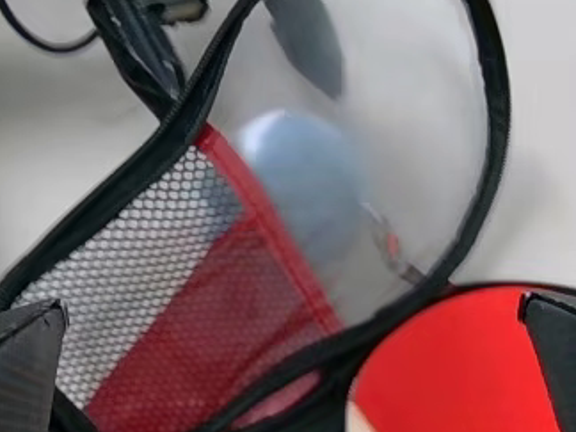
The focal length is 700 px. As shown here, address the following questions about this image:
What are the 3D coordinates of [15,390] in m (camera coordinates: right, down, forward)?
(-0.032, 0.020, 0.078)

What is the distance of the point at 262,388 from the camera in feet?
0.968

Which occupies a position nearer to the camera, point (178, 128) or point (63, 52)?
point (178, 128)

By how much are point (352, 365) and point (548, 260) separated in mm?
119

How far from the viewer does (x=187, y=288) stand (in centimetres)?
26.7

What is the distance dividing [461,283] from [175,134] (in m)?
0.175

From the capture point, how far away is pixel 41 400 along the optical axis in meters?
0.089

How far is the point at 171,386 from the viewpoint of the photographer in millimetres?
279

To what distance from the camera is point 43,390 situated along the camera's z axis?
3.56 inches

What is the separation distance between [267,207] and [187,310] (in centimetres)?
5.1

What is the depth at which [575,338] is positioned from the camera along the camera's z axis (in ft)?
0.307

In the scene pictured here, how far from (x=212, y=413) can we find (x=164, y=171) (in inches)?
4.37

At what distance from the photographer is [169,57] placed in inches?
10.64

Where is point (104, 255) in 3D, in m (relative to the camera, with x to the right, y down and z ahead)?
(-0.064, 0.014, 0.242)

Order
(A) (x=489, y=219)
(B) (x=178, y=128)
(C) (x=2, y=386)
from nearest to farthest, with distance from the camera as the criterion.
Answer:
(C) (x=2, y=386)
(B) (x=178, y=128)
(A) (x=489, y=219)

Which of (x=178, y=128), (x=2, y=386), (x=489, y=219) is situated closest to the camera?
(x=2, y=386)

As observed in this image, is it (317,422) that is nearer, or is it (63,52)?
(317,422)

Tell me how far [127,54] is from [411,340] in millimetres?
172

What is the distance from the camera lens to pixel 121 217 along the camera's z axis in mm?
239

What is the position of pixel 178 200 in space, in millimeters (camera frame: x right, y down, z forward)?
(-39, -6, 247)

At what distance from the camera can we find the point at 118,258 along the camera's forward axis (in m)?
0.245

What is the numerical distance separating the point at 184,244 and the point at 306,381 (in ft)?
0.298
